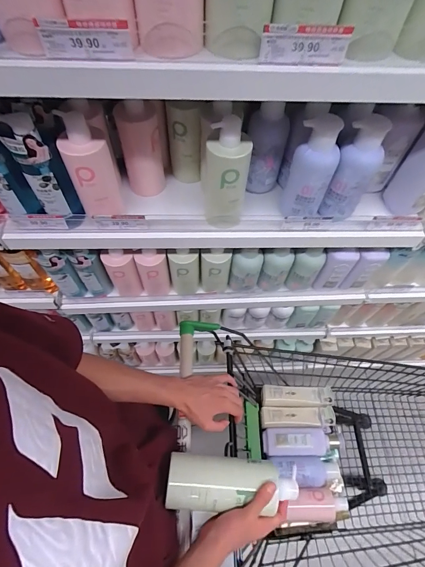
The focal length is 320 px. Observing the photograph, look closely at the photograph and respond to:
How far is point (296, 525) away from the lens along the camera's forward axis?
0.91 meters

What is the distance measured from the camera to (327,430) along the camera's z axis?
1003mm

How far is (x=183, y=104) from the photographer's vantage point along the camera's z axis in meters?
0.57

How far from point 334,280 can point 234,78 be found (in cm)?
63.6

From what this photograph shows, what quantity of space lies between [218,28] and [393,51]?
22.6cm

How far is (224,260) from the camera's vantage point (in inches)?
30.87

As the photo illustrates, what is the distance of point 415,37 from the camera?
392mm

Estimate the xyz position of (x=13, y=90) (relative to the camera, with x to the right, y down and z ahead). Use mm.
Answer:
(-235, -228, 377)

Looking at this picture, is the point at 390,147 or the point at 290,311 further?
the point at 290,311

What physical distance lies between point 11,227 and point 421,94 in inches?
27.78

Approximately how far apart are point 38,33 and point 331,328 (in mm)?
1170

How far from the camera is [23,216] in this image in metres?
0.60

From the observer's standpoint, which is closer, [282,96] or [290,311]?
[282,96]

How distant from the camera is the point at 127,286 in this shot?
0.85 meters

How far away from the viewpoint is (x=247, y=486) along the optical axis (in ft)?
1.66

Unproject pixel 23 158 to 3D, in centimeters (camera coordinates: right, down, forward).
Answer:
(-29.3, -19.4, 49.7)

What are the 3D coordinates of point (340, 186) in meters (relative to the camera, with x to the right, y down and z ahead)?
(0.242, -0.184, 0.606)

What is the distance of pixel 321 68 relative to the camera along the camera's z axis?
0.39 metres

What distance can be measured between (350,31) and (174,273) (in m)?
0.58

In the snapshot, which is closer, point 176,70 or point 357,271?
point 176,70

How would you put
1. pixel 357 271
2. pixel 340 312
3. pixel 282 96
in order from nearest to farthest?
pixel 282 96
pixel 357 271
pixel 340 312

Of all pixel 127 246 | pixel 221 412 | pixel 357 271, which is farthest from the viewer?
pixel 357 271

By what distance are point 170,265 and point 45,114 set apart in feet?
1.28
